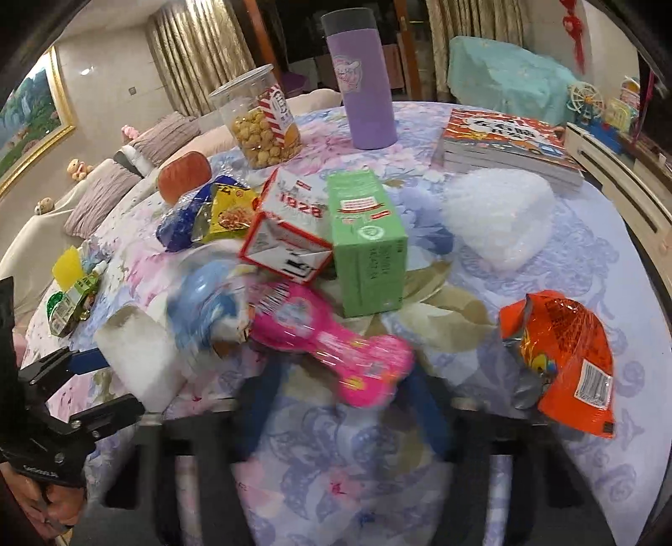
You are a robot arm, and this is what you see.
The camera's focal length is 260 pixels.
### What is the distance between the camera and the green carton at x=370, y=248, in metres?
about 0.107 metres

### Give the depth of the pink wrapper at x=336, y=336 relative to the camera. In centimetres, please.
about 12.1 centimetres

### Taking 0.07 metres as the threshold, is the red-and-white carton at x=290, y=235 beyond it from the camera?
yes

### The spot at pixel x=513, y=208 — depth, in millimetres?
about 111 millimetres

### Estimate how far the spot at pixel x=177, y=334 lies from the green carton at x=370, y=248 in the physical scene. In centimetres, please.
about 9.9 centimetres

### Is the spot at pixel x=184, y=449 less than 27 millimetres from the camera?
no

